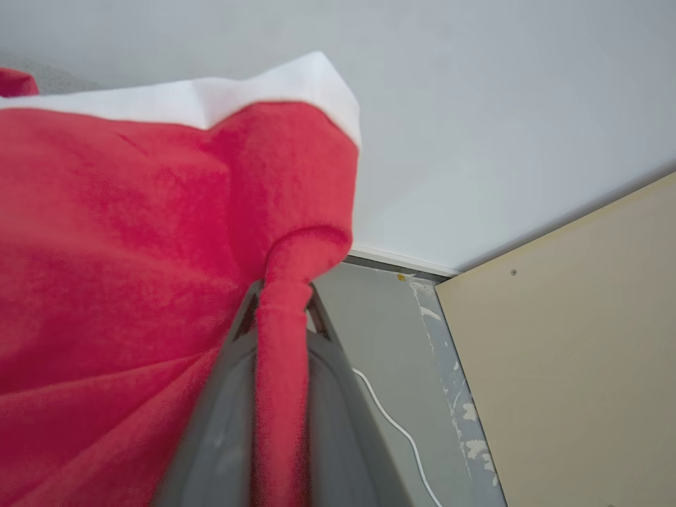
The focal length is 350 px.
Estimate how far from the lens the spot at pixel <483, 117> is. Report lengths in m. approximately 0.50 metres
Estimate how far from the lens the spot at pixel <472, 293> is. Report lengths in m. approximately 0.88 metres
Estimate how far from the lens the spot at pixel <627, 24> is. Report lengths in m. approximately 0.42 metres
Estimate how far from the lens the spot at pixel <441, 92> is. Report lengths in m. approximately 0.45 metres
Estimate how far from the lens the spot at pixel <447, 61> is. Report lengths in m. approximately 0.42 metres
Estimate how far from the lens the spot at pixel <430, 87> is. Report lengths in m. approximately 0.44 metres
